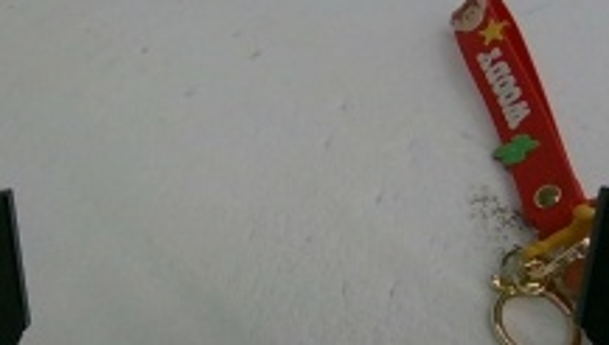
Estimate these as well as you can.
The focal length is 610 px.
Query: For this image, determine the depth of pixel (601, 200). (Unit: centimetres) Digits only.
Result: 9.3
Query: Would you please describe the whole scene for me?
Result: A red strap with the word "WOODY", a yellow star and a green cactus-like shape lies on the right side of a pale, lightly marked surface. Gold-coloured metal rings and a yellowish-orange piece are attached at its lower end. The dark tips of a gripper show at the left and right edges, and most of the surface between them is empty.
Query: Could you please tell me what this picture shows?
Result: It shows a red keychain strap with raised decorations and a gold-coloured metal ring, lying on a plain whitish surface.
